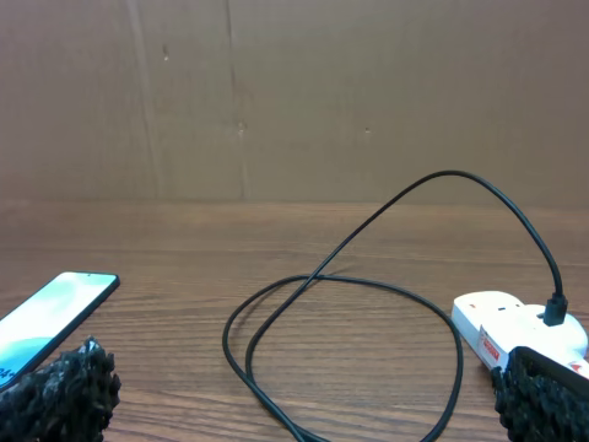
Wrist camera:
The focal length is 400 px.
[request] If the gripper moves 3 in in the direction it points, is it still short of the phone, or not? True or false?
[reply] True.
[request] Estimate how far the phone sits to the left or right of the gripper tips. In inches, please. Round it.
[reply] Left: 10 in.
